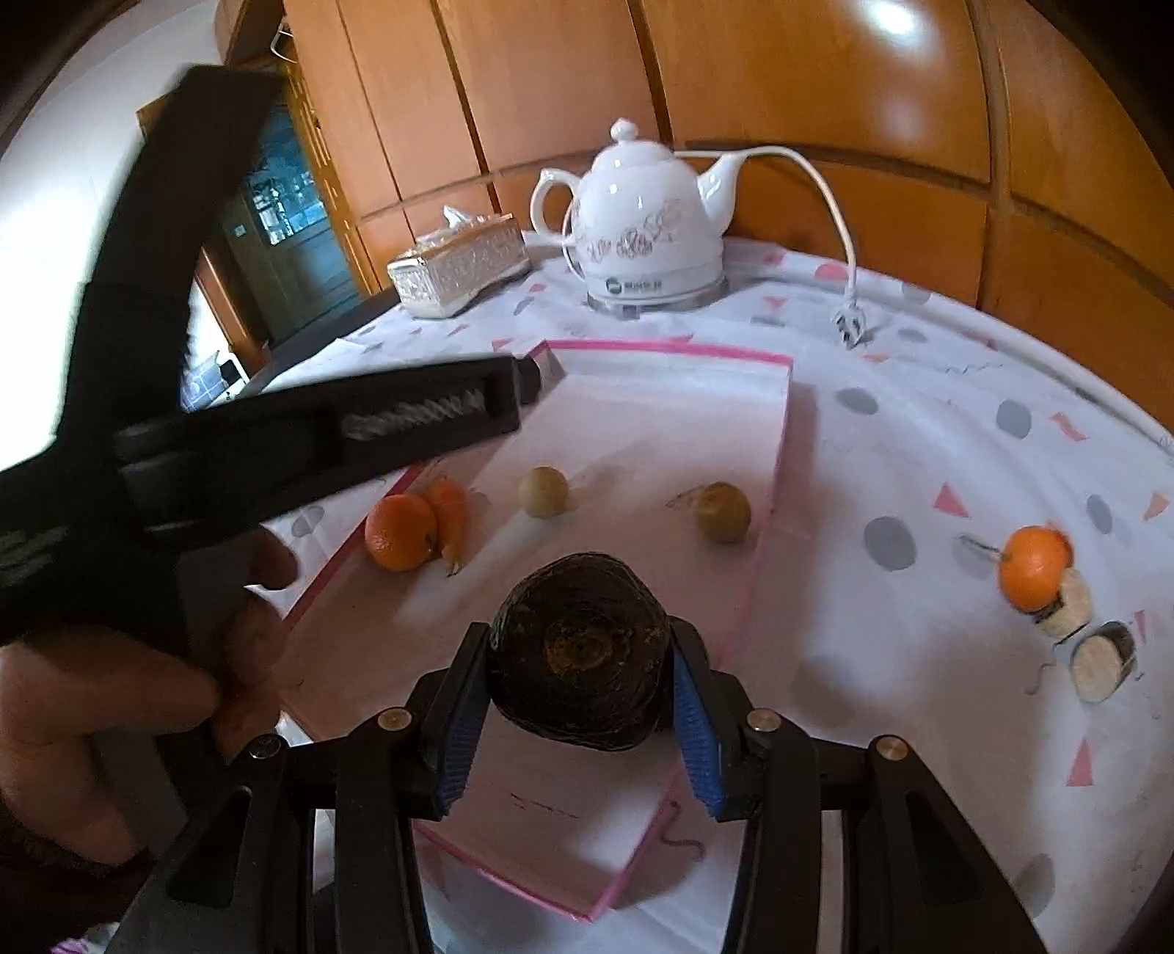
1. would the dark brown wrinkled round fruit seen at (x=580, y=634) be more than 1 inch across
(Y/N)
Y.
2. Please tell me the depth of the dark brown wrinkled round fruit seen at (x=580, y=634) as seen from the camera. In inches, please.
Around 4.1 inches.
